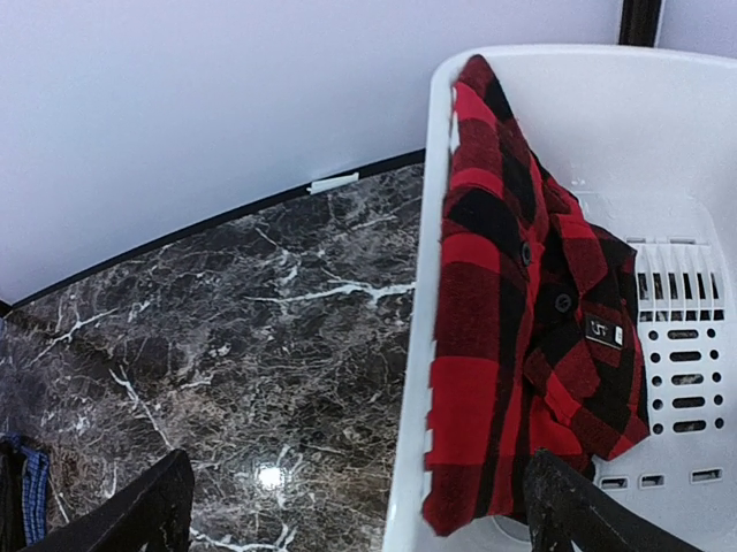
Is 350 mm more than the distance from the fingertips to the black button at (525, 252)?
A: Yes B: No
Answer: A: Yes
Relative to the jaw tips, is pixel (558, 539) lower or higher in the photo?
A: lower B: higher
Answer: A: lower
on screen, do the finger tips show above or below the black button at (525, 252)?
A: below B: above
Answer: A: below
